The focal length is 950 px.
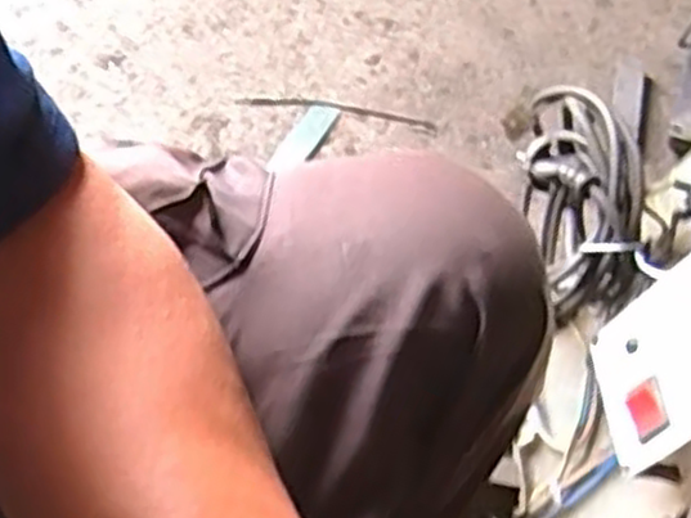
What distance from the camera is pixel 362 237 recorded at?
350 mm

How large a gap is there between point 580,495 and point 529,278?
0.941ft

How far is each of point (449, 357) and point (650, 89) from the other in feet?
2.43

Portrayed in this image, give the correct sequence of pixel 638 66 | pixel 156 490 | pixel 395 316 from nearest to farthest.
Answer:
pixel 156 490 < pixel 395 316 < pixel 638 66

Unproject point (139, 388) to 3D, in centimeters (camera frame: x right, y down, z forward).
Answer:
(-6.5, 4.1, 30.0)

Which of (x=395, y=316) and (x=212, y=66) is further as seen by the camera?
(x=212, y=66)

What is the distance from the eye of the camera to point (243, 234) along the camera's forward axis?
14.27 inches

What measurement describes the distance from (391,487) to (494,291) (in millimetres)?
83

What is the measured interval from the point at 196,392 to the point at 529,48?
82.8cm

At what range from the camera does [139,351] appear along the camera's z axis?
30.6cm

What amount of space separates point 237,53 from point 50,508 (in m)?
0.82

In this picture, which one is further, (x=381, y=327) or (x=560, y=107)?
(x=560, y=107)

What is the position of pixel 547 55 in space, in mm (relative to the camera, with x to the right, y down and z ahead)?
(221, -223, 1034)

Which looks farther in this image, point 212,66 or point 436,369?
point 212,66

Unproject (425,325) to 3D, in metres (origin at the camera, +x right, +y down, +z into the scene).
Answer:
(0.028, 0.024, 0.340)

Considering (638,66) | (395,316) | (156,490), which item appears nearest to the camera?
(156,490)

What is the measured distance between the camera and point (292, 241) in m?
0.35

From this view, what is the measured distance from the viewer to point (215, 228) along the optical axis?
357mm

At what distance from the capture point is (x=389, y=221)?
13.96 inches

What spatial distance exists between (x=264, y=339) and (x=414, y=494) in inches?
3.25

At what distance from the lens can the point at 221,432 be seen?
12.05 inches

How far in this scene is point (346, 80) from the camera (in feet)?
3.35

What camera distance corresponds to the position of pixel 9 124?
0.988 ft
